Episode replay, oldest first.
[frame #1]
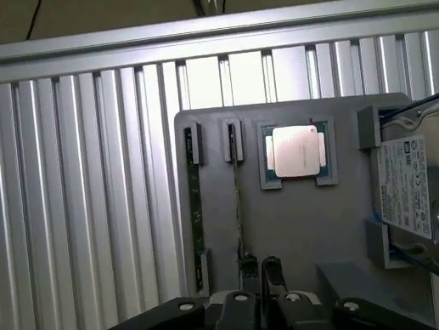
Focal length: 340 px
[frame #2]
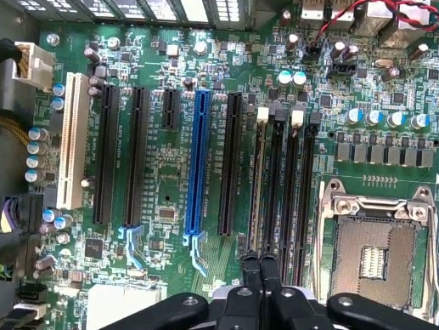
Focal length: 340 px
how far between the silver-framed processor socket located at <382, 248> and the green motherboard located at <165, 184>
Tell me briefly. Looks like 0.144 metres.
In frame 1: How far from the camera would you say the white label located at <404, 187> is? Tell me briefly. 0.216 metres.
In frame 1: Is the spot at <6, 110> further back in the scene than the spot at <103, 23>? no
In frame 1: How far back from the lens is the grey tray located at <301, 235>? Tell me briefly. Looks like 0.288 metres.
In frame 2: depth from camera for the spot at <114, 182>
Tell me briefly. 0.222 metres from the camera.
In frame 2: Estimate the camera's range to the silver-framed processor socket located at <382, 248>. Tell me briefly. About 0.205 metres.
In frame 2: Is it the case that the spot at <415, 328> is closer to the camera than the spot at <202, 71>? yes
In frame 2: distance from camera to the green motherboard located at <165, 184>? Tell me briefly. The camera is 0.220 metres from the green motherboard located at <165, 184>.
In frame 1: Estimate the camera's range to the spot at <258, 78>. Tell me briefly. Estimated at 0.302 metres.
